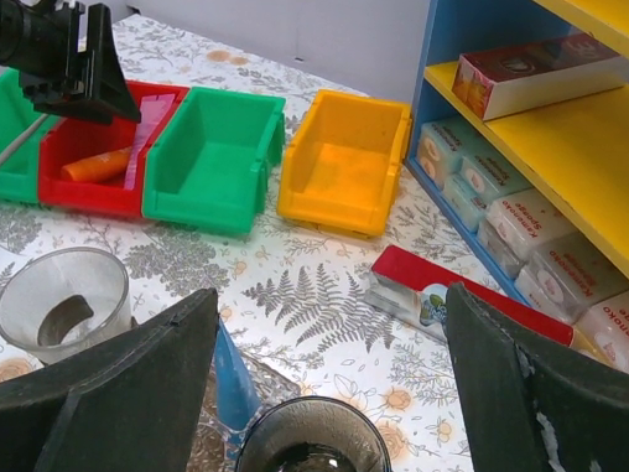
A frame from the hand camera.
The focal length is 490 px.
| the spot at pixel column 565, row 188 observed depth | 39 cm |
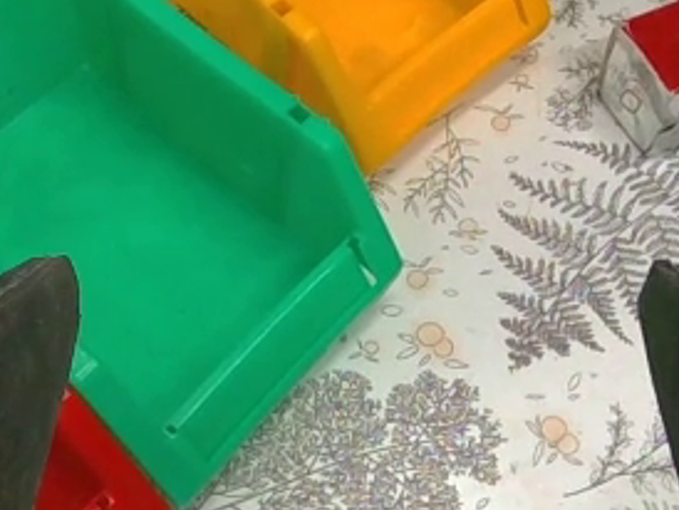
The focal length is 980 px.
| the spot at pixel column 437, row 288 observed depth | 40 cm |
